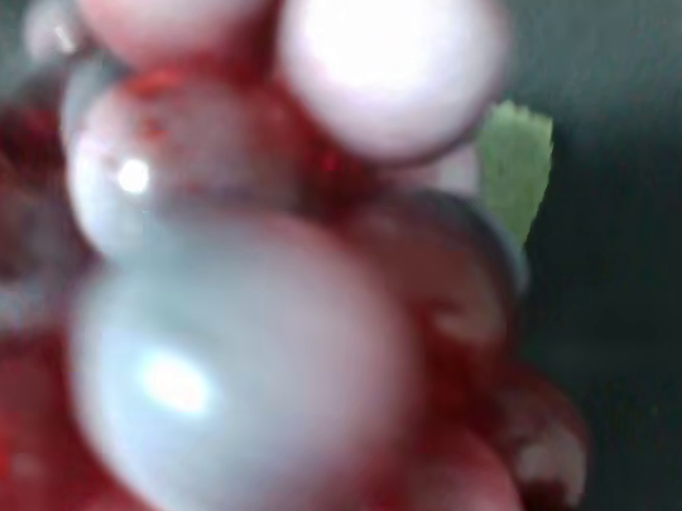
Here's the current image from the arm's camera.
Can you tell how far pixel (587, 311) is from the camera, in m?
0.185 meters, roughly.

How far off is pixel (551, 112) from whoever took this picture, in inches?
I'd say 7.1 inches.

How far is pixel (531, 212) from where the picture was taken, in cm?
Roughly 18.2 centimeters.

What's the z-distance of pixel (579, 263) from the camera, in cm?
I'd say 18.4 centimeters.

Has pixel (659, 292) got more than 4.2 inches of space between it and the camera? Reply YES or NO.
YES

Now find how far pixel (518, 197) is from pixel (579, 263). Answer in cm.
2.2 centimeters or so.

